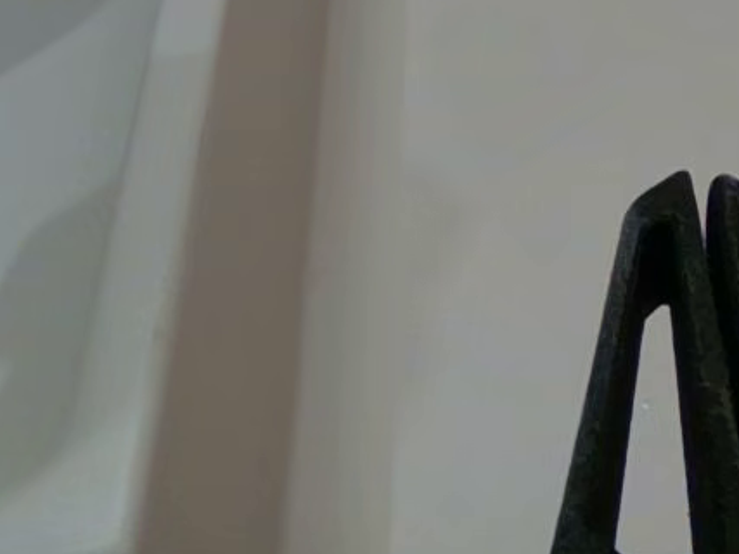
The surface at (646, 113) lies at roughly 28 cm from the camera.
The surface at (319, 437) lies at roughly 25 cm from the camera.
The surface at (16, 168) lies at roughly 36 cm from the camera.
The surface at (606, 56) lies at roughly 29 cm from the camera.
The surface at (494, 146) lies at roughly 29 cm from the camera.
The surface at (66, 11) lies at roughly 40 cm from the camera.
